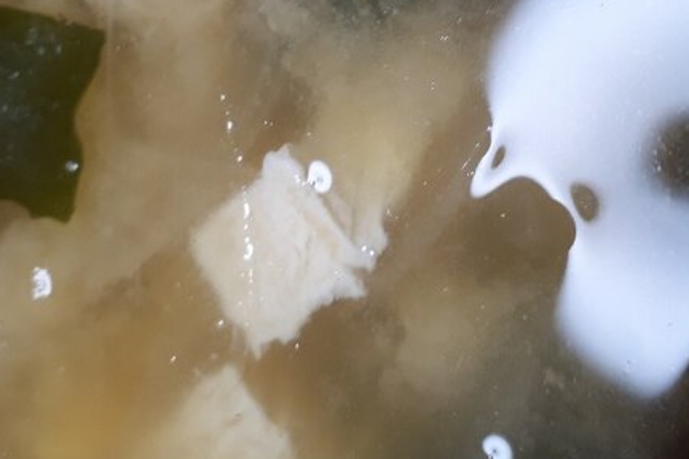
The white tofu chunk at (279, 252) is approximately 0.013 metres in width.
